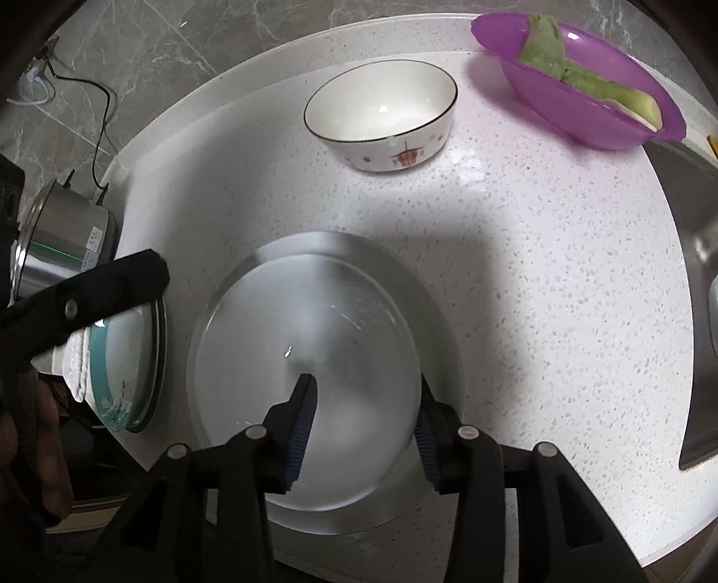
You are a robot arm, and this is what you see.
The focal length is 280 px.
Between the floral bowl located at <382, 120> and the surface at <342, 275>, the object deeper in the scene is the floral bowl located at <382, 120>.
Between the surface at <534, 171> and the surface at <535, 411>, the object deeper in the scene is the surface at <534, 171>.
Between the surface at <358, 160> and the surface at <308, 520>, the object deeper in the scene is the surface at <358, 160>.
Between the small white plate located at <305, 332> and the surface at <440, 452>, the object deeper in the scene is the small white plate located at <305, 332>.
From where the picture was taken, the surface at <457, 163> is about 183 mm away.
